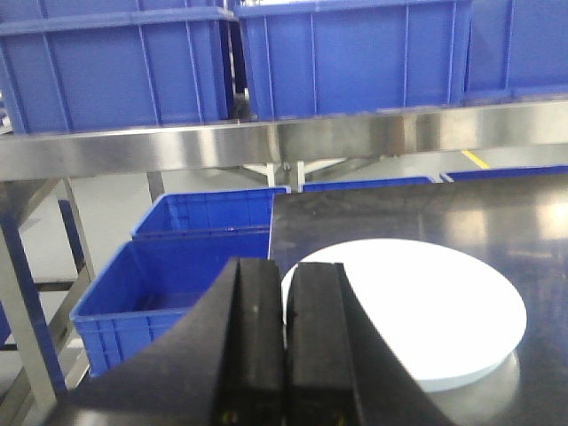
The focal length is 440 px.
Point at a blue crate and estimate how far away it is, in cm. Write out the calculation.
Pixel: (332, 57)
Edge pixels: (246, 63), (467, 48)
Size in pixels = √((467 - 246)² + (63 - 48)²) = 222 px
Physical size ≈ 32.3 cm
Distance = focal length × physical size / size in pixels = 440 × 32.3 / 222 = 64.0 cm
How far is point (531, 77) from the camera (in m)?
0.744
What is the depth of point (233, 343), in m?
0.084
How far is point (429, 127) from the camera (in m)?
0.609
